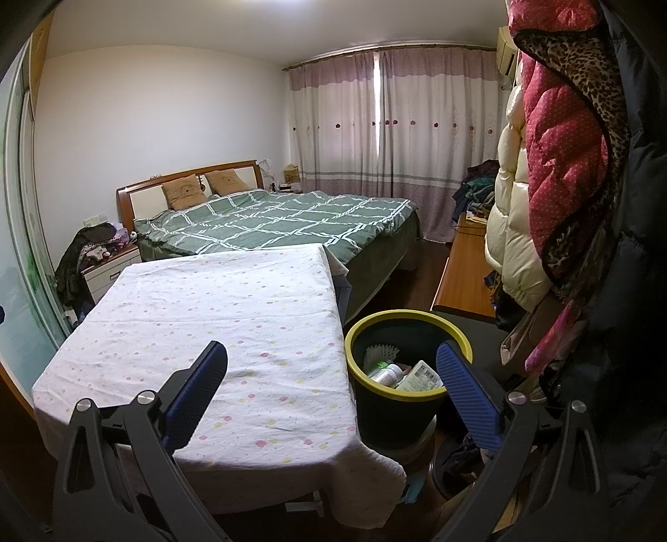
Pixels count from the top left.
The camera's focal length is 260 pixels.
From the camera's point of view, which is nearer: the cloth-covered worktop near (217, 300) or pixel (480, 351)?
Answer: The cloth-covered worktop near (217, 300).
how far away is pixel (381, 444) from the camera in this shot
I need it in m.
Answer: 0.478m.
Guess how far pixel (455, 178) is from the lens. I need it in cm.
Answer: 263.9cm.
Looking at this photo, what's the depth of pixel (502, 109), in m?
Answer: 2.030m.
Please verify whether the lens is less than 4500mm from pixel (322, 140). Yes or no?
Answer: Yes.
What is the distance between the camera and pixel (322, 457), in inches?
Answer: 8.5in.
